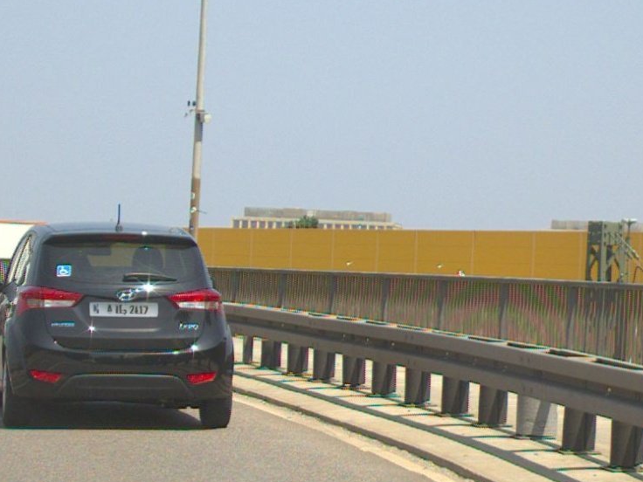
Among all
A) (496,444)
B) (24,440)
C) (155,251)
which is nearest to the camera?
(496,444)

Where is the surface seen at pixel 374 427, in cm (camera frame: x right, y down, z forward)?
(39, 137, 2213)

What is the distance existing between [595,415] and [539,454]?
0.67m

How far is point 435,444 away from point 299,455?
1.09 meters

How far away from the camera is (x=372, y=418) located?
23.0m

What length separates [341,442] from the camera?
816 inches

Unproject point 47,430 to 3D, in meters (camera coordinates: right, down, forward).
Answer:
(-1.98, 1.36, 21.64)

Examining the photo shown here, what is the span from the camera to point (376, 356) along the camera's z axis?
88.4 ft

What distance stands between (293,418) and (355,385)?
328 centimetres

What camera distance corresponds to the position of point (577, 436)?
20.1 meters

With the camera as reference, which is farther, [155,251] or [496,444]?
[155,251]

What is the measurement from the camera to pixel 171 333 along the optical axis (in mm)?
22363

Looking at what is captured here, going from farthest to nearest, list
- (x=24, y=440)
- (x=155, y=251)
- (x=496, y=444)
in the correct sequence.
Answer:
(x=155, y=251) > (x=24, y=440) > (x=496, y=444)

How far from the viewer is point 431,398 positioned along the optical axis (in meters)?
24.3

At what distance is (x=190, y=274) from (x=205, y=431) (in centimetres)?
131

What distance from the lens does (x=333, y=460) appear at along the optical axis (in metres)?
19.4

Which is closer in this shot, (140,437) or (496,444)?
(496,444)

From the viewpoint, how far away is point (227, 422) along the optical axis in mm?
22722

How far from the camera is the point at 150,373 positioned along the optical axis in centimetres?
2219

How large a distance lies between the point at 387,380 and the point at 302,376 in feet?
4.22

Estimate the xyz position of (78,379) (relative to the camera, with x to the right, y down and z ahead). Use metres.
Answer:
(-1.80, 1.01, 22.12)

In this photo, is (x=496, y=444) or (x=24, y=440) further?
(x=24, y=440)

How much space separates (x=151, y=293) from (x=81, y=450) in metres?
2.62
